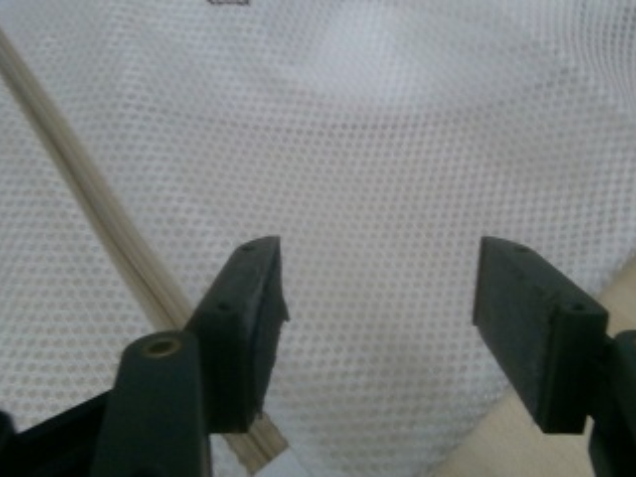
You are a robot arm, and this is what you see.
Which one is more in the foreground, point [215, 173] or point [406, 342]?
Point [406, 342] is closer to the camera.
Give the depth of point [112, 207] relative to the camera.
The camera is 202 millimeters from point [112, 207].
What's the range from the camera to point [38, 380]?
It's about 173 millimeters away.
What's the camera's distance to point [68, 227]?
The depth is 199 millimeters.
